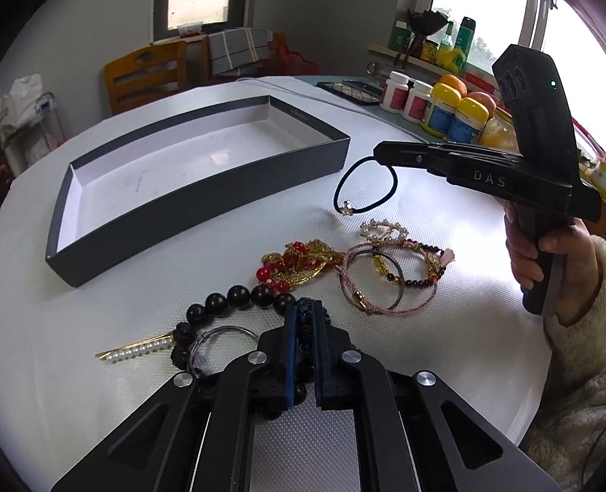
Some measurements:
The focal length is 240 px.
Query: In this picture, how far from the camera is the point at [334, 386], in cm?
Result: 6.7
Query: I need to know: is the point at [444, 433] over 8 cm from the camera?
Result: No
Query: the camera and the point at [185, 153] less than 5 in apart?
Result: No
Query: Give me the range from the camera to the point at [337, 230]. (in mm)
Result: 199
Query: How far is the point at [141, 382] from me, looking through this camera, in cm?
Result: 10.5
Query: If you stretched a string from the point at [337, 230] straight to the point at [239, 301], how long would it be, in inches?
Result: 4.0
